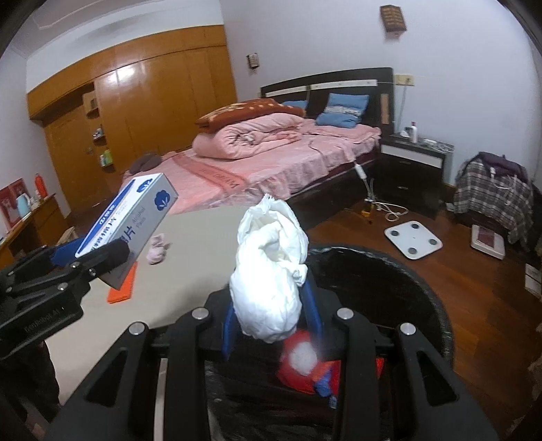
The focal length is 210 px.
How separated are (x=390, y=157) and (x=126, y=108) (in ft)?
11.17

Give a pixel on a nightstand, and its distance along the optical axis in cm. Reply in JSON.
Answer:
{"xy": [413, 164], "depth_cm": 111.5}

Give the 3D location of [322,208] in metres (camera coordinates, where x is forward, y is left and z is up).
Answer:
(1.311, -0.321, 0.074)

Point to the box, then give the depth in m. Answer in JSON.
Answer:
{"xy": [132, 217], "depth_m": 0.138}

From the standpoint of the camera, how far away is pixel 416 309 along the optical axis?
24.7 cm

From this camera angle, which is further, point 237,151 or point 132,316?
point 237,151

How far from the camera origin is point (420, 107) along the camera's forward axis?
1.15 metres

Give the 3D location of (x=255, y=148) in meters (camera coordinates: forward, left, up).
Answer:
(1.286, 0.099, 0.450)

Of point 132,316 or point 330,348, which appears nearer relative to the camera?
point 330,348

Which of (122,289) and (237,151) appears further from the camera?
(237,151)

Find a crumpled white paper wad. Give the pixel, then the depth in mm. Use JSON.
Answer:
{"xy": [269, 279], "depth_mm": 86}

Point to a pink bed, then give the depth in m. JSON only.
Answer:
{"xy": [271, 157], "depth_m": 1.209}

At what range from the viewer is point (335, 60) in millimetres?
1532

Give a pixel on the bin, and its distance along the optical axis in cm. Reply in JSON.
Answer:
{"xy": [393, 283], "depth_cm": 29.7}

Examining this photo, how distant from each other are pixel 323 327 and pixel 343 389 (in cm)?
2.8

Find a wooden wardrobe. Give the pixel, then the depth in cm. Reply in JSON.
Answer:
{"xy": [139, 109], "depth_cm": 244.5}

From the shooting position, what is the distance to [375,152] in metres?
1.46

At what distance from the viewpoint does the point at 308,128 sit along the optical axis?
1.68 metres

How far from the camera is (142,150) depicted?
8.959 feet

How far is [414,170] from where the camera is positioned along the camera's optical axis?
112.8cm

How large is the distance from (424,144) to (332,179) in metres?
0.70

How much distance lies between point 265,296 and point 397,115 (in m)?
1.84

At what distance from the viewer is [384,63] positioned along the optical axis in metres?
1.18
